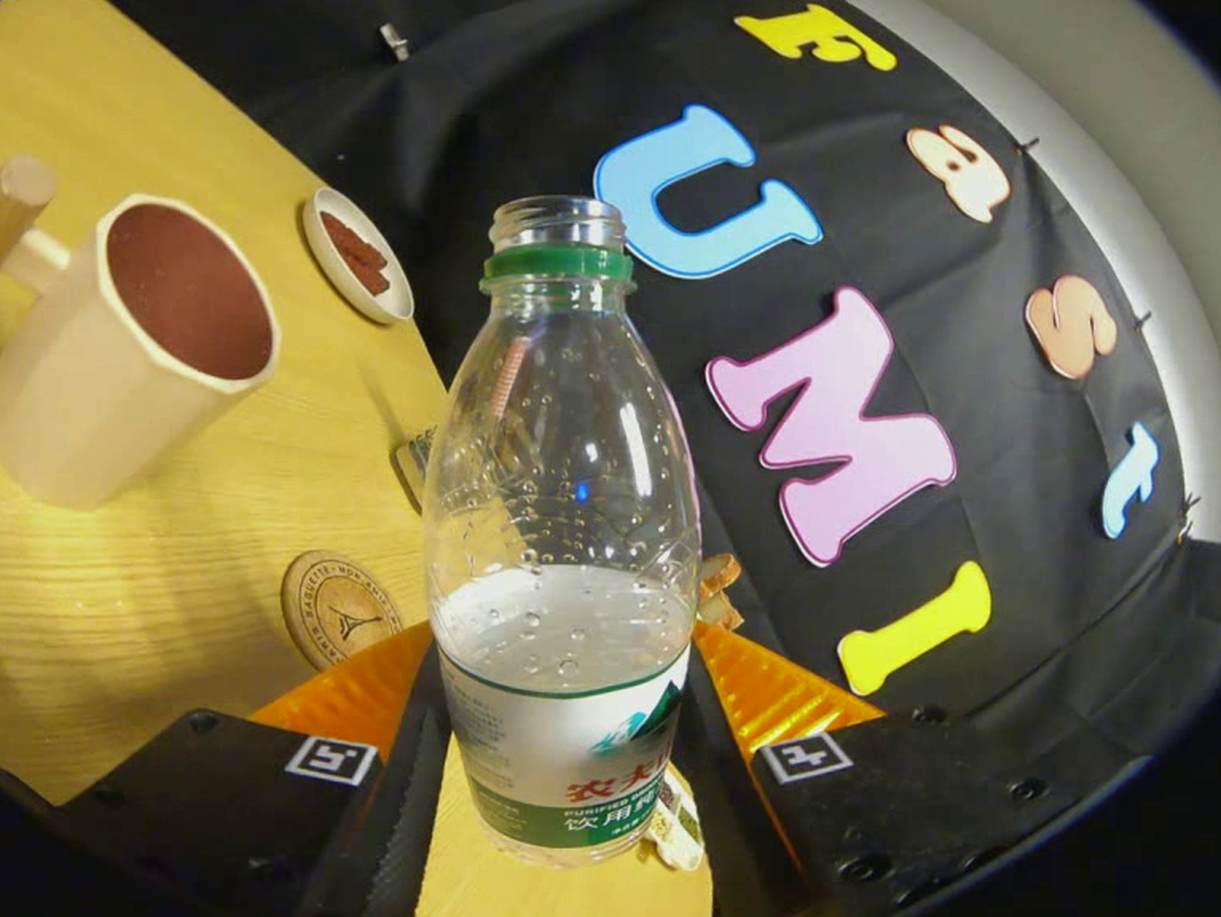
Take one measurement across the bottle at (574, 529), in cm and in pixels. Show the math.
Physical span ≈ 5.3 cm
Opposite edges: (427, 538), (698, 523)
Span in pixels = √((698 − 427)² + (538 − 523)²) = 271 px
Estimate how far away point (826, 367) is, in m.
0.66
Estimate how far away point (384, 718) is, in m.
0.08
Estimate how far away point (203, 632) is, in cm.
15.4
